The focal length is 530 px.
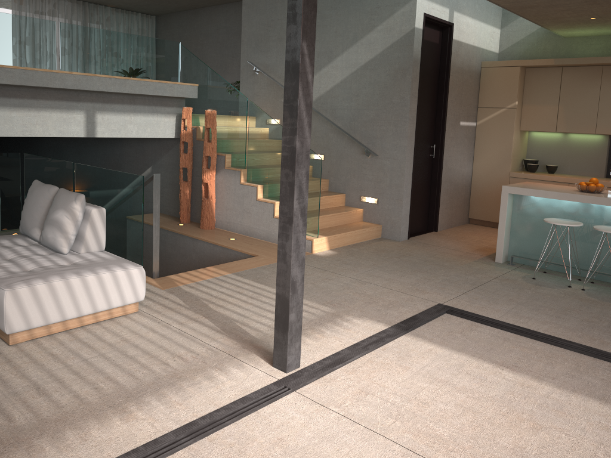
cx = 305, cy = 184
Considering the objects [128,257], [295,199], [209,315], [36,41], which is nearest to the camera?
[295,199]

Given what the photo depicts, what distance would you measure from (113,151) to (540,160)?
706 cm

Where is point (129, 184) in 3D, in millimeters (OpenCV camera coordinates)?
(-1625, -2, 4877)

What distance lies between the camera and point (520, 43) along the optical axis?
8.40m

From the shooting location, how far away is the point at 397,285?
5086 mm

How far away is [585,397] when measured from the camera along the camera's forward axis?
314 cm

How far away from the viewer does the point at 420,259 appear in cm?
613

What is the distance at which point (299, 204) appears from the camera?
123 inches

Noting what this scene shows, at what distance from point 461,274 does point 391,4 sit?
3.57 m

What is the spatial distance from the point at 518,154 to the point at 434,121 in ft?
5.39

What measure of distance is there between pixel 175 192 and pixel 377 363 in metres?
5.18

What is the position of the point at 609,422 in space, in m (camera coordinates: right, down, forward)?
(1.66, 1.30, 2.88)

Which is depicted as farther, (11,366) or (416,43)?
(416,43)

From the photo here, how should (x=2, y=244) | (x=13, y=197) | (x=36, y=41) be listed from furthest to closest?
(x=13, y=197) > (x=36, y=41) > (x=2, y=244)

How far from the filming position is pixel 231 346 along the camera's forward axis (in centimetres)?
357

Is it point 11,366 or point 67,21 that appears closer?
point 11,366

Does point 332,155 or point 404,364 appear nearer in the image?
point 404,364

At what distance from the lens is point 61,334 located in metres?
3.63

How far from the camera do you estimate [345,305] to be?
14.7 feet

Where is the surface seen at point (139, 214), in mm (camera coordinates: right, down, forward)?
(-1504, 269, 4789)

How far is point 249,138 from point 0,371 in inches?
169

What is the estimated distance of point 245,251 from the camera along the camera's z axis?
6103mm

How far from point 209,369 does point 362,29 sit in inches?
209
